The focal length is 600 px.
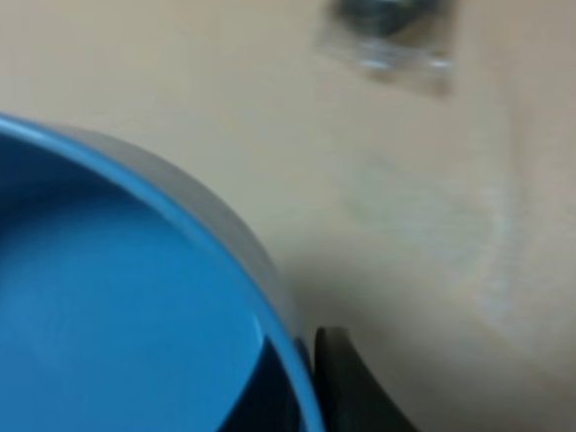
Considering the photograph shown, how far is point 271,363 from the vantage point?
0.100 metres

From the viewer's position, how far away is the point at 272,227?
275 mm

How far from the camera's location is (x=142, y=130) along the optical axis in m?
0.271

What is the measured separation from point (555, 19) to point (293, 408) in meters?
0.224

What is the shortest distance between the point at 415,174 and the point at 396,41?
57 mm

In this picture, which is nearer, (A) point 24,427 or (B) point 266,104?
(A) point 24,427

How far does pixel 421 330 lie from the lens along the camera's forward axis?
28.0 cm

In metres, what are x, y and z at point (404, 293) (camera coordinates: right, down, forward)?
(0.053, 0.035, 0.277)

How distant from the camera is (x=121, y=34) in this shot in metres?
0.264

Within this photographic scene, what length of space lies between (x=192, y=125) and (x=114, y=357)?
5.89 inches

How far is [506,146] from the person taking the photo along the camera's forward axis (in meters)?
0.262

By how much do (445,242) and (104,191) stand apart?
177mm

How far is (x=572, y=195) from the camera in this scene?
264 millimetres

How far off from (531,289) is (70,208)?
0.696 feet

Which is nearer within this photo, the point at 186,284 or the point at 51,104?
the point at 186,284

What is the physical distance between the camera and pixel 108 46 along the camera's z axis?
26.6 centimetres

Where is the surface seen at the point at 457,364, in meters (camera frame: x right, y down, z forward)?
(0.078, 0.069, 0.282)

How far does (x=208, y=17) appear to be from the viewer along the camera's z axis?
0.261m

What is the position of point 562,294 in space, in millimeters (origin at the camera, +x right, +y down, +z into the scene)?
(122, 35, 273)

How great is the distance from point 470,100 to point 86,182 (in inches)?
7.07

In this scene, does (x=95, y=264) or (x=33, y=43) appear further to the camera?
(x=33, y=43)
